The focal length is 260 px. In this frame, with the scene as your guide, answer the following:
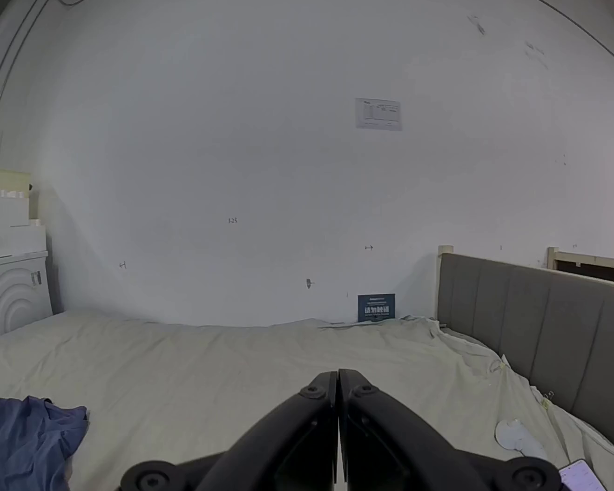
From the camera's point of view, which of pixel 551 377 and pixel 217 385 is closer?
pixel 551 377

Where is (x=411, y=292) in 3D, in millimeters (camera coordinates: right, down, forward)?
(487, 217, 1156)

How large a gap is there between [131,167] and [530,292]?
1706 millimetres

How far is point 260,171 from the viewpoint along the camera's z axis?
3.784ft

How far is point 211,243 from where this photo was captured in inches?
46.05

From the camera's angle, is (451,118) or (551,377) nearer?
(551,377)

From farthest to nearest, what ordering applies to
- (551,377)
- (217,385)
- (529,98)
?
(529,98)
(217,385)
(551,377)

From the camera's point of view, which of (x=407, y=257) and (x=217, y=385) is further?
(x=407, y=257)

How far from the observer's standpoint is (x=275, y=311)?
117.1 cm

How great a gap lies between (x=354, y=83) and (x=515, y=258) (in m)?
1.250

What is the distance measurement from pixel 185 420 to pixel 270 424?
1.862 feet

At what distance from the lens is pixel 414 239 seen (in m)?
1.147

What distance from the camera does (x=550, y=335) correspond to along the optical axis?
389 mm

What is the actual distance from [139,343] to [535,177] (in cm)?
211.4

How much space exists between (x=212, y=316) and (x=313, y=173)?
2.630 ft

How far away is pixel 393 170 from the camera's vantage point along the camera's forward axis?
113.7cm

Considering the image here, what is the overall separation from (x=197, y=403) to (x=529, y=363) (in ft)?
2.670

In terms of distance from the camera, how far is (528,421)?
0.316m

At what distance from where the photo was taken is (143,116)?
1153 millimetres

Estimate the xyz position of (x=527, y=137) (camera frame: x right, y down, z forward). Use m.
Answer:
(1.257, -0.662, 1.097)

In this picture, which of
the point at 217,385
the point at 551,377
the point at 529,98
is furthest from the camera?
the point at 529,98

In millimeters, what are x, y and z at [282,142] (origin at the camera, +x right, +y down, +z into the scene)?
(-120, -464, 1145)

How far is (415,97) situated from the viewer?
1.114 meters
